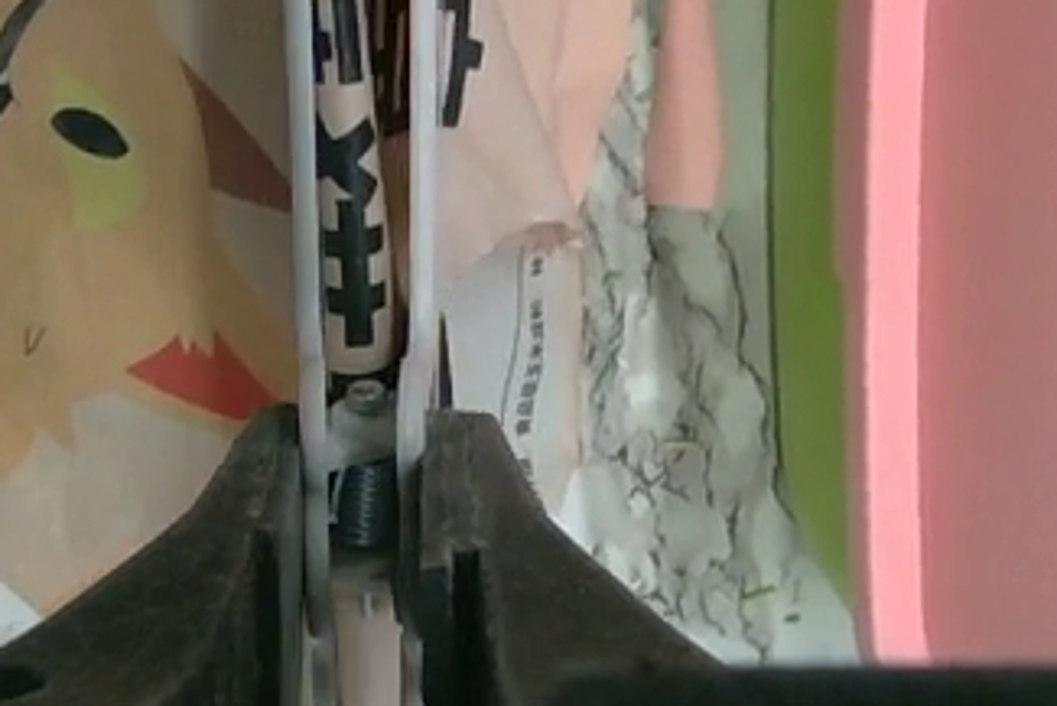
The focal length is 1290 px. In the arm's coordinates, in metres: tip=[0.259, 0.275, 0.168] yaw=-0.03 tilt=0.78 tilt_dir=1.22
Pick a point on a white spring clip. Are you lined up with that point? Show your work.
White spring clip: pixel (307, 226)
Spot straight below the gripper: (376, 420)
Error right in the picture ~ -0.010 m
Error up in the picture ~ 0.024 m
Picture right, in the arm's axes = (cos(yaw), sin(yaw)) = (cos(-0.03), sin(-0.03)) = (1.000, -0.030)
Picture up, in the arm's axes = (-sin(yaw), cos(yaw)) = (0.030, 1.000)
Move = error right * picture right + error up * picture up = -0.010 * (1.000, -0.030) + 0.024 * (0.030, 1.000) = (-0.009, 0.024) m
New position = tip + move = (0.259, 0.275) + (-0.009, 0.024) = (0.250, 0.299) m
Distance to move = sqrt((-0.009)**2 + 0.024**2) = 0.026 m
Lined up (within 0.02 m)? 0.026 >= 0.02, so no
